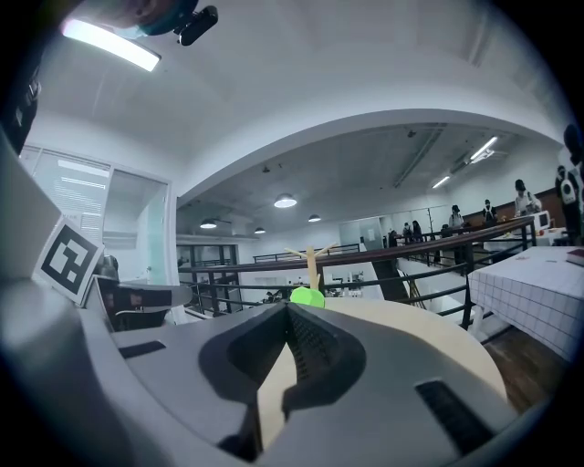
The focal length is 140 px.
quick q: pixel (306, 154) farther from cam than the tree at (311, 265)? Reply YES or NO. YES
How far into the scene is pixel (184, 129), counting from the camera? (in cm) Roughly 188.9 cm from the viewpoint.
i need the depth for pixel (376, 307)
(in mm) 537 mm, roughly.
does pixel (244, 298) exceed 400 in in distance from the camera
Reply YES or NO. NO
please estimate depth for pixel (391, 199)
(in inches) Approximately 186.8 in.
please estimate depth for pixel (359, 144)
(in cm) I'd say 285.1 cm.
